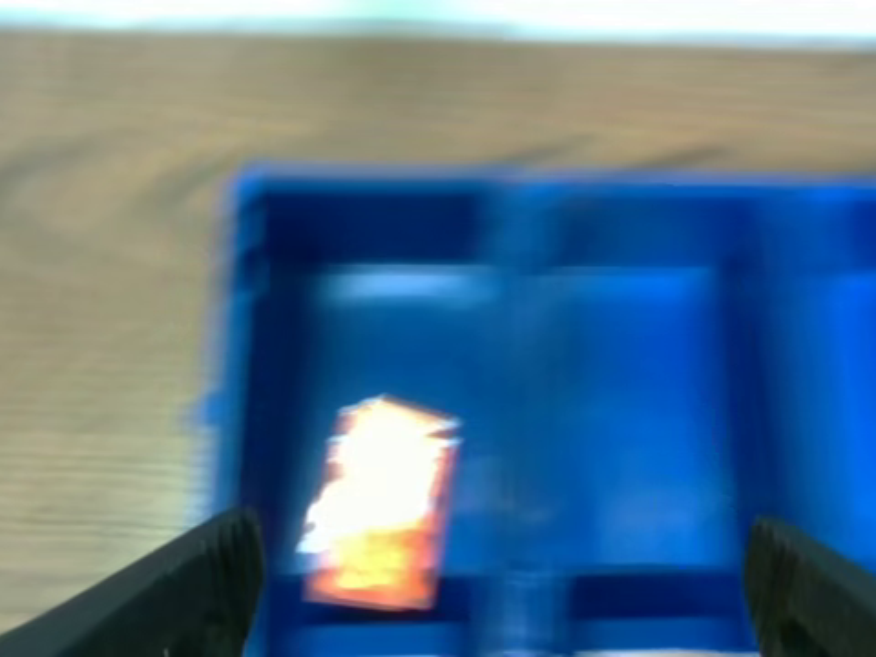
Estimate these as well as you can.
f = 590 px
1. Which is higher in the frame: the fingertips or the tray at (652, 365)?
the tray at (652, 365)
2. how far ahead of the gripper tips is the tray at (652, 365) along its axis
7.1 inches
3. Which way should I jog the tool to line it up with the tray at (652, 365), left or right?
right
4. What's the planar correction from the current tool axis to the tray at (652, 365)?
right: 2.6 inches; down: 2.7 inches
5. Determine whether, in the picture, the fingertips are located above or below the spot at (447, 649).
above
